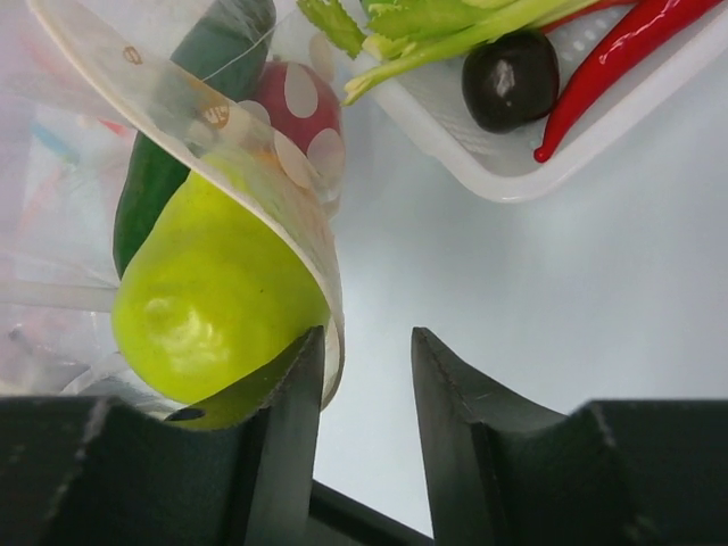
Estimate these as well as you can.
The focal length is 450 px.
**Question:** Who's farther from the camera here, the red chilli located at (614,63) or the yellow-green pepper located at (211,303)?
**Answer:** The red chilli.

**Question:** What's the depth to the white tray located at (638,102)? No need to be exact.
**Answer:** It's 21 cm away.

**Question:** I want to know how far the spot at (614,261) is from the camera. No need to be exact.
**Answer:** I'd estimate 30 cm.

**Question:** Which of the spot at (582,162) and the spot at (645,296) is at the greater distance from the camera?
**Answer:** The spot at (645,296) is farther.

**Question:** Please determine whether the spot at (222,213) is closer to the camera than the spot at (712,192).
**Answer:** yes

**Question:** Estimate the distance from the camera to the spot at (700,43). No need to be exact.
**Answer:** I'd say 20 cm.

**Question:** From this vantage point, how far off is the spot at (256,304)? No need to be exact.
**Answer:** The depth is 14 cm.

